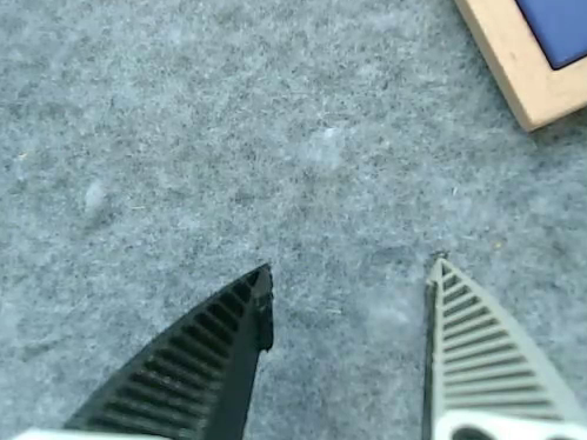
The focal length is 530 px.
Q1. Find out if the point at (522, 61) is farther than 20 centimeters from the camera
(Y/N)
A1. N

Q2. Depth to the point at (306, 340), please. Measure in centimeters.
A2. Around 13.6 centimeters.

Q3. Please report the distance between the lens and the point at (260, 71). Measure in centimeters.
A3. Roughly 14.0 centimeters.

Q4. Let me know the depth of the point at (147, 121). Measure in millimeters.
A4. The camera is 146 millimeters from the point at (147, 121).

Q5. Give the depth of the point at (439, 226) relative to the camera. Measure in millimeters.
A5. It's 131 millimeters away.

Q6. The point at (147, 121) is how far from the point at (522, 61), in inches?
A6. Roughly 3.8 inches in a straight line.

